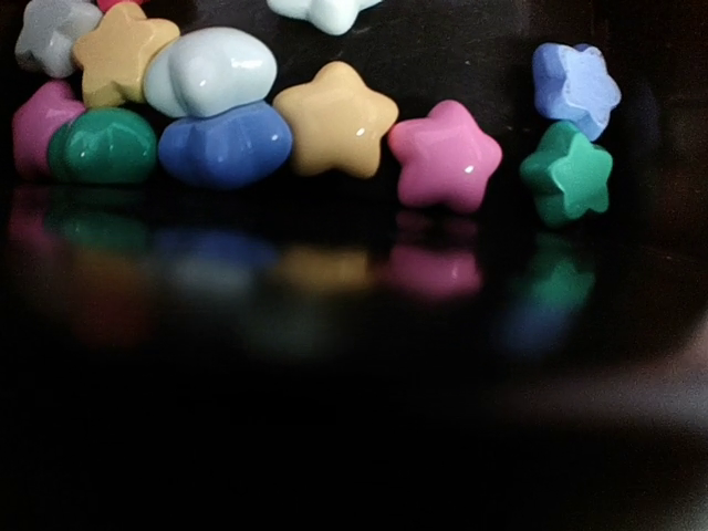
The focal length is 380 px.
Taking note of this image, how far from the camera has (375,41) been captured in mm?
72

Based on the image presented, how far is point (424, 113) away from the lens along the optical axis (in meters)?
0.08

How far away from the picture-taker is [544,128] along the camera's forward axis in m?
0.08

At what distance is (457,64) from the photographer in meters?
0.07

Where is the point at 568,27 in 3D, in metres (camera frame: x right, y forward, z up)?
(0.057, 0.072, 0.061)

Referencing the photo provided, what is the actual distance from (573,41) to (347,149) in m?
0.07

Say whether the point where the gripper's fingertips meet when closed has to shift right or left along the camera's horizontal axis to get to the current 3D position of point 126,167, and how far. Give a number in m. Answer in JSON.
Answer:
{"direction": "left", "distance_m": 0.041}

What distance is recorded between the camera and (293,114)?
0.211 ft

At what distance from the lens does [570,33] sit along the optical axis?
0.236ft

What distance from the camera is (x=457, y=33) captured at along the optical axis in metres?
0.07

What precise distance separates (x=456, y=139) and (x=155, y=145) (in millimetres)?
56

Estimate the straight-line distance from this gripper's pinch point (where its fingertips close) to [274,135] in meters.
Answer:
0.08

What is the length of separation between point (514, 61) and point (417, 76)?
2.5 centimetres

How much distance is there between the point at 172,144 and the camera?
0.192 ft

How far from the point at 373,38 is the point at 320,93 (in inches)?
0.89

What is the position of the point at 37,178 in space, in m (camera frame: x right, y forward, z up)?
(-0.067, 0.062, 0.019)

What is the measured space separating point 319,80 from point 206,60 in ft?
0.07

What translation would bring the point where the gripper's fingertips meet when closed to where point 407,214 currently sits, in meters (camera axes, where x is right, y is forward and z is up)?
(0.010, -0.018, 0.064)

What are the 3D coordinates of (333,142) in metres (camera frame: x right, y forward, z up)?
(-0.002, 0.066, 0.023)

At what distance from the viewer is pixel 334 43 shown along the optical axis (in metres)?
0.07
